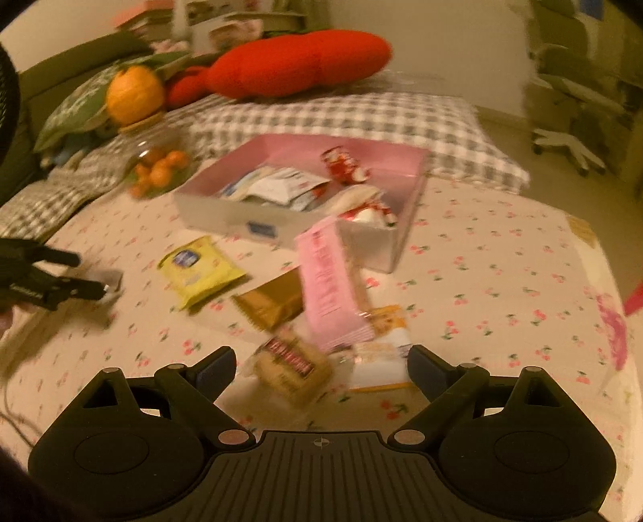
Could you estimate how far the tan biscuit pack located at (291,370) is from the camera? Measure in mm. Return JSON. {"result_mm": 171}
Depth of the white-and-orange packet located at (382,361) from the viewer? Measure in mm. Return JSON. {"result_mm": 177}
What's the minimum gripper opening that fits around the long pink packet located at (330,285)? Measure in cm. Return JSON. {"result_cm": 4.0}
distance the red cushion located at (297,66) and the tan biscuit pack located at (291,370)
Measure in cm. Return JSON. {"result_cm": 45.1}
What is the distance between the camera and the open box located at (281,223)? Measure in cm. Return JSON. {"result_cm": 26.1}
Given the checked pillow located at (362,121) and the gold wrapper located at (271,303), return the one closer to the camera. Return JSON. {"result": "gold wrapper"}
